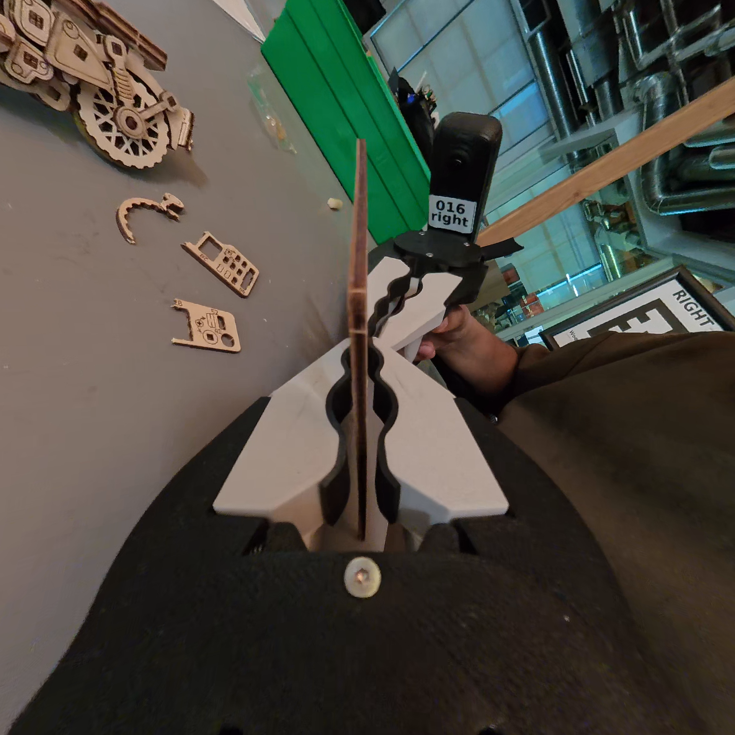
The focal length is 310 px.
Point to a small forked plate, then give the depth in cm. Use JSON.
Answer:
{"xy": [211, 326], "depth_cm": 14.3}

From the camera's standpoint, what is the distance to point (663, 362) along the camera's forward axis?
27.3 cm

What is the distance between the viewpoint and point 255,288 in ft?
0.609

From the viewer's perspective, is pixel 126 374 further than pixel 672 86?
No

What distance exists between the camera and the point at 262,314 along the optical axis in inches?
7.14

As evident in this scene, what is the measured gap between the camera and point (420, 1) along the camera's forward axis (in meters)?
4.485

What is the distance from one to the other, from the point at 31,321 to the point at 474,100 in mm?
6758

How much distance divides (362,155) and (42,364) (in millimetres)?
128

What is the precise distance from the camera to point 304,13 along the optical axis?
34.0 cm

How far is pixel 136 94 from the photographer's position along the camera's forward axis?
132 millimetres

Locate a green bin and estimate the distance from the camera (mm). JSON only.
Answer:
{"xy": [338, 99], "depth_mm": 373}

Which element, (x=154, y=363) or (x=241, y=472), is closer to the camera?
(x=241, y=472)

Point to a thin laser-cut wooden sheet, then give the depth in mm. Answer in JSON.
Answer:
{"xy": [360, 238], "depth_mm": 71}

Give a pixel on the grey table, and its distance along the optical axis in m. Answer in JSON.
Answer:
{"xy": [79, 397], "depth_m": 0.095}

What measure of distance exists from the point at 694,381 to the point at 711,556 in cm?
14.2

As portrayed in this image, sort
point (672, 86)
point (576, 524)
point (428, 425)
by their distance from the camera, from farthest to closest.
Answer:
point (672, 86)
point (428, 425)
point (576, 524)

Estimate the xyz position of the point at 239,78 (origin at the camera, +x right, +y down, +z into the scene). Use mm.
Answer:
(-121, -272, 290)

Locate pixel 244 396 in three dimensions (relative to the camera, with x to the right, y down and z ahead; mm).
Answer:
(-59, 14, 146)

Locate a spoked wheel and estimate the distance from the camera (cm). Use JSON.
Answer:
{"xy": [119, 119], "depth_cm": 12.8}

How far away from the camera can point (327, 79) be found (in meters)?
0.365

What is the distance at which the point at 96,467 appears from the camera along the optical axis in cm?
9.2

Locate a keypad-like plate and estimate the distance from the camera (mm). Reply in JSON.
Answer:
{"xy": [222, 264], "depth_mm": 166}

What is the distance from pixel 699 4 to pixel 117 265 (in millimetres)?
4632
